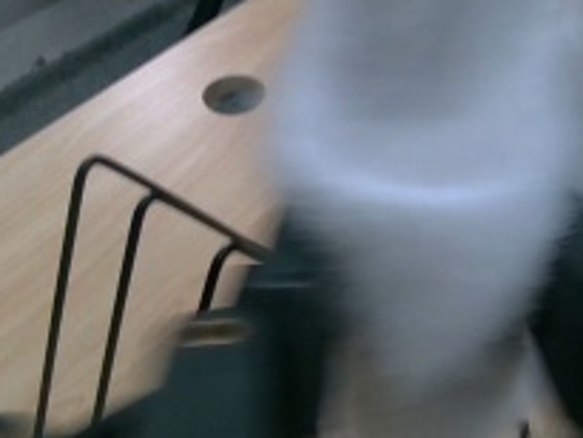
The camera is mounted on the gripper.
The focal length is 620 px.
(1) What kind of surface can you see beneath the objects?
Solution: A light wood-grain tabletop
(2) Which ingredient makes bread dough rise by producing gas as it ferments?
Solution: Yeast
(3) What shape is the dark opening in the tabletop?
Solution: Round
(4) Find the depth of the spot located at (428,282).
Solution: ~0.081 m
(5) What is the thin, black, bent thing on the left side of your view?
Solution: It is a rack or frame made of black wire or thin rods.
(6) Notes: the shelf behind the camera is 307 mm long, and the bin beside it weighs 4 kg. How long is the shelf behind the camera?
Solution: The shelf behind the camera is 307 mm long.
